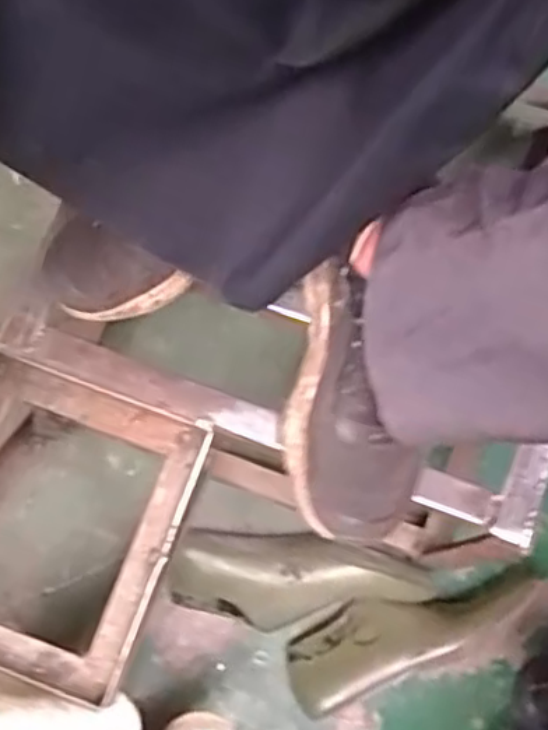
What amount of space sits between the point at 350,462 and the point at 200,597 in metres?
0.335

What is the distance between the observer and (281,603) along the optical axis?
2.809 feet

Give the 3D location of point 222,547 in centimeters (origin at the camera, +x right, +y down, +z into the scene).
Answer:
(-5.0, 17.8, 83.6)

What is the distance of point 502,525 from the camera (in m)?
0.652

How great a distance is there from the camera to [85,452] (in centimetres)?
91.5

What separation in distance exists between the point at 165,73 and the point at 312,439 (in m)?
0.266

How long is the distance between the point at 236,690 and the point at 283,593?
0.388ft

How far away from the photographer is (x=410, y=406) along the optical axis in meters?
0.540

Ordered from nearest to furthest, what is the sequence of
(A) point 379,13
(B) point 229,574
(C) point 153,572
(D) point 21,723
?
(A) point 379,13 → (D) point 21,723 → (C) point 153,572 → (B) point 229,574

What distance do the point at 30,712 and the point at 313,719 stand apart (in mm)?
365

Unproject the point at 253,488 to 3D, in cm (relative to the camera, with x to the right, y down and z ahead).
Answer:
(-2.2, 12.6, 87.8)

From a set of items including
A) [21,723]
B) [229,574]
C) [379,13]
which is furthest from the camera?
[229,574]

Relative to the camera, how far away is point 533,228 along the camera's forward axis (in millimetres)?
430

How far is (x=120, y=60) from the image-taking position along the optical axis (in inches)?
19.09

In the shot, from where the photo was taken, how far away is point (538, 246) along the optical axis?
1.411ft

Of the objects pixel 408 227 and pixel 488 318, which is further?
pixel 408 227

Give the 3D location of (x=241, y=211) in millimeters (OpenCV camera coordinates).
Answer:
(-24, -109, 617)

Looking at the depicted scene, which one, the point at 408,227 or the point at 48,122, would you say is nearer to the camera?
the point at 48,122

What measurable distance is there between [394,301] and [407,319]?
18mm

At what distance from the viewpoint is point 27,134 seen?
1.676 ft

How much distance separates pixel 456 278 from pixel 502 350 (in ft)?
0.211

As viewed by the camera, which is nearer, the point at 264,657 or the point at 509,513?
the point at 509,513

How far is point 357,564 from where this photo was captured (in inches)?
34.11
